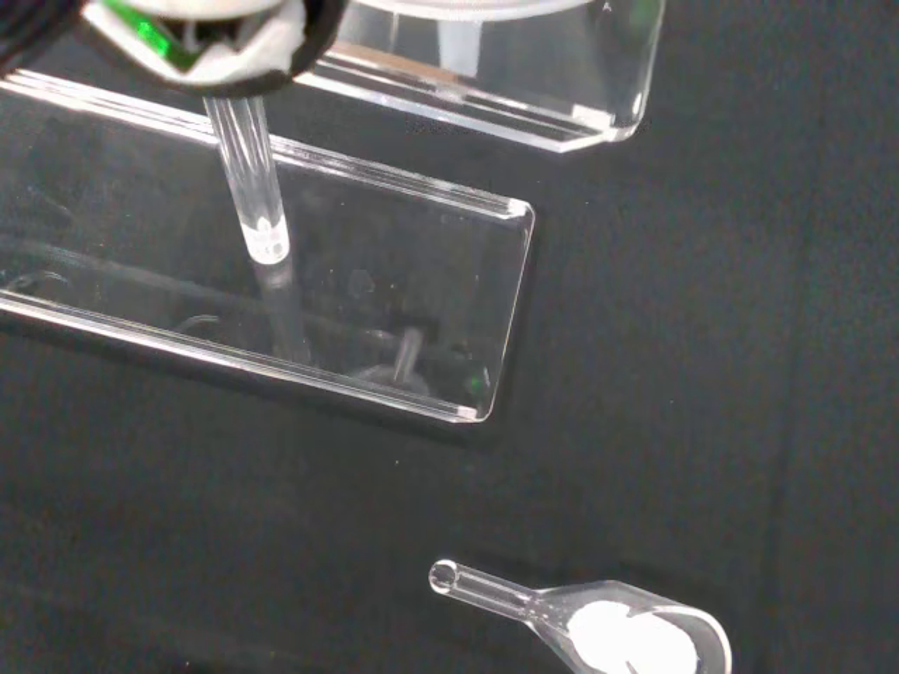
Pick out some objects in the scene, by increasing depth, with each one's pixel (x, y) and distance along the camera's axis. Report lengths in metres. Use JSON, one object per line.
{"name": "clear plastic tray", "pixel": [561, 76], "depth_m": 0.158}
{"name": "clear glass funnel", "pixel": [600, 626], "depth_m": 0.297}
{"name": "clear plastic tray", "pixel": [396, 289], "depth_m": 0.339}

